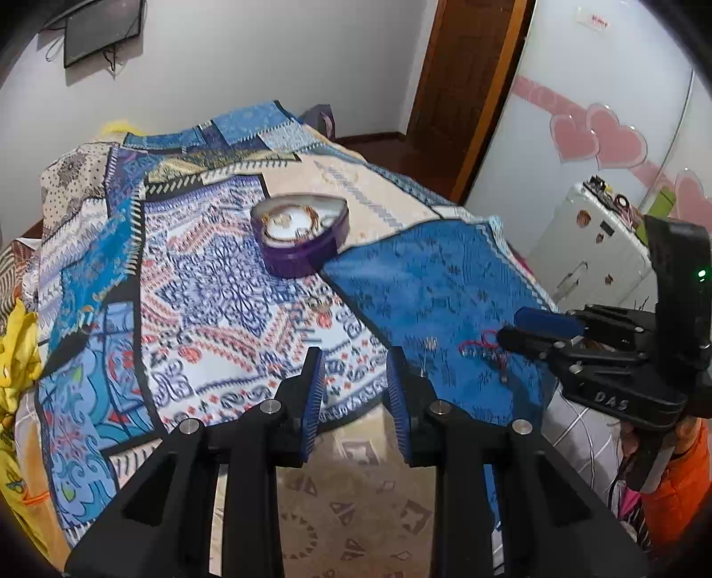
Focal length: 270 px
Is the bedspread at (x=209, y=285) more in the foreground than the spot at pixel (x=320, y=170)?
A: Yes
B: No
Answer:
A
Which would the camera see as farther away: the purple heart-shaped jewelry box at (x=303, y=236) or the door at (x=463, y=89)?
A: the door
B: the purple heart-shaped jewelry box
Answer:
A
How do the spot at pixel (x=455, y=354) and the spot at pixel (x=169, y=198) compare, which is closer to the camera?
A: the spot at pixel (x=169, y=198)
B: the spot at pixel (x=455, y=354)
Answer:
B
